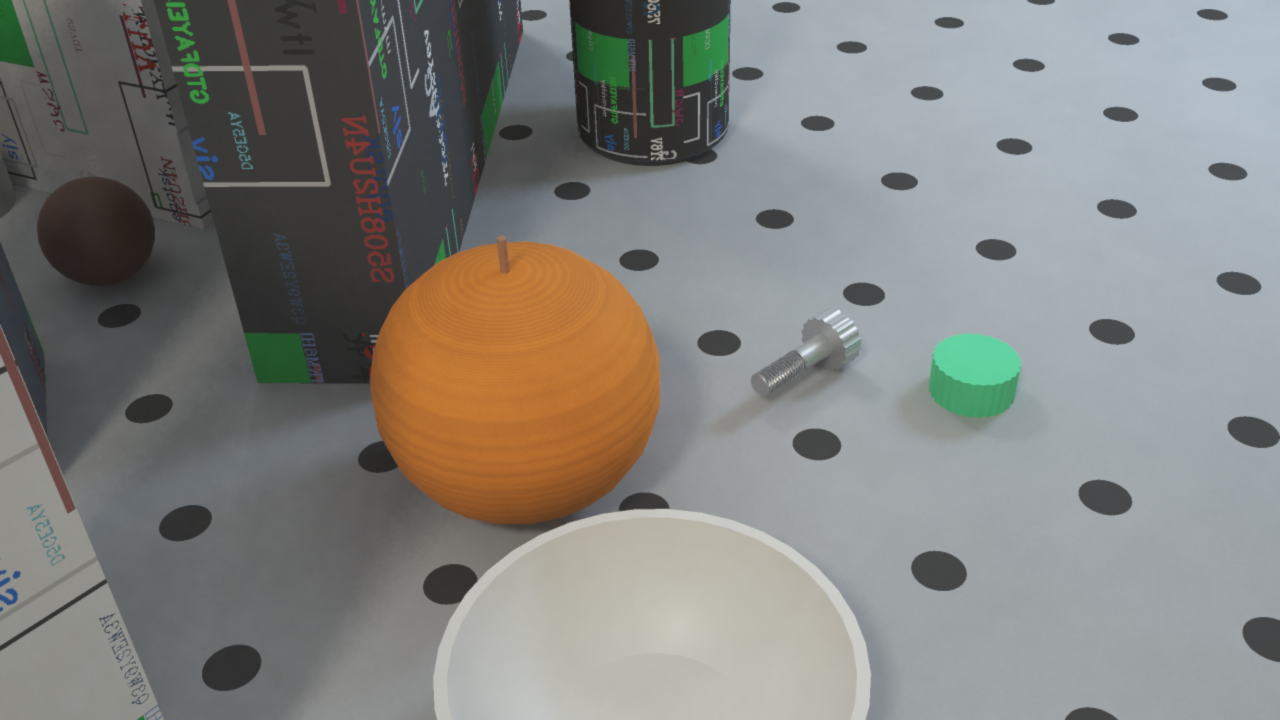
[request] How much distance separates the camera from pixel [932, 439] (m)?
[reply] 0.387
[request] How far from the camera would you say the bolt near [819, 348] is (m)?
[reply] 0.405
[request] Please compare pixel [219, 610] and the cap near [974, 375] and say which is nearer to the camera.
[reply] pixel [219, 610]
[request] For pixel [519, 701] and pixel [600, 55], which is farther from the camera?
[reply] pixel [600, 55]
